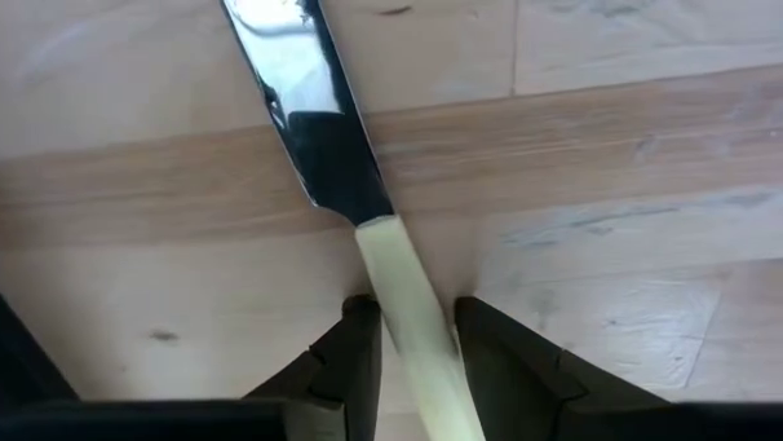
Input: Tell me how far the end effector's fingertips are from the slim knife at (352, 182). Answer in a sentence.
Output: Measured at the fingertips, my distance to the slim knife at (352, 182) is 1.7 inches.
